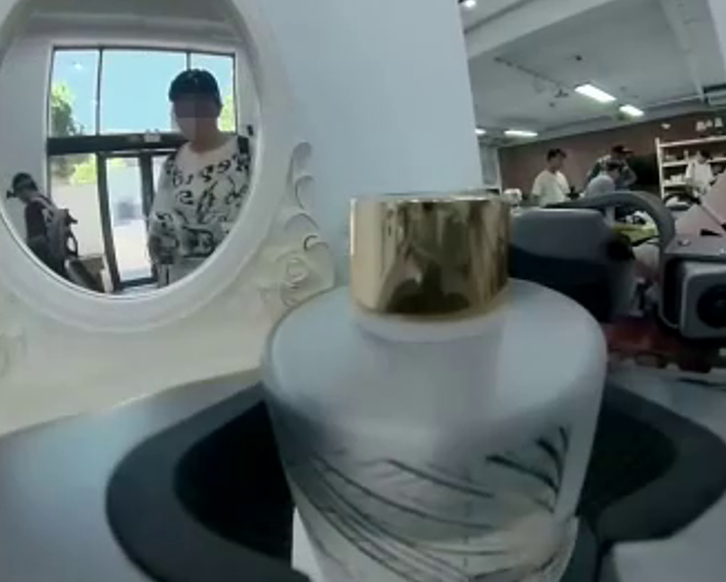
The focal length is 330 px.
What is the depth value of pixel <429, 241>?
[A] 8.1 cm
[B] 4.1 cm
[A]
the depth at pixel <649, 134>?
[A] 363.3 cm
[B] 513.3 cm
[A]
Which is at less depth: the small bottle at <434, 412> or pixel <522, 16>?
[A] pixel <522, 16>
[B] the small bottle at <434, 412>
[B]
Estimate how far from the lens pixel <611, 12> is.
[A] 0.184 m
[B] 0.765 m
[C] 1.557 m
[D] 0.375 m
[C]
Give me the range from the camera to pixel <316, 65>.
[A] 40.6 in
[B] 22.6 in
[B]
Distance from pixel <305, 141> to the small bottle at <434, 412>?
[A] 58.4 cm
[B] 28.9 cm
[A]
